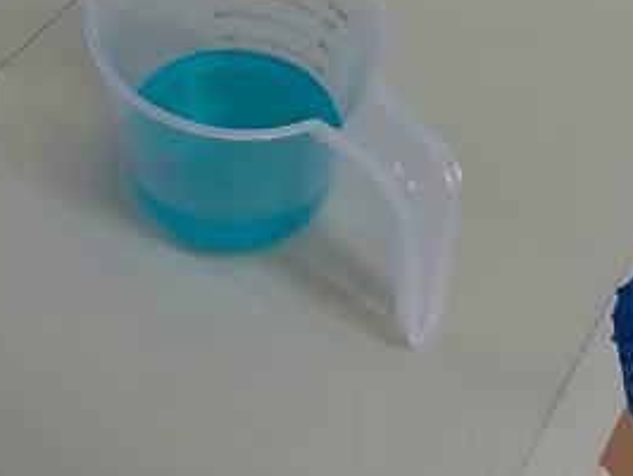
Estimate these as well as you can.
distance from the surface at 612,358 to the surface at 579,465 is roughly 4.4 centimetres
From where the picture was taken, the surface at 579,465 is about 31.1 centimetres away.
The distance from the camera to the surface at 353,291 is 34.1 centimetres.
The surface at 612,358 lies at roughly 33.3 centimetres from the camera.
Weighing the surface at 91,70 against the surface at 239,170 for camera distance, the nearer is the surface at 239,170.
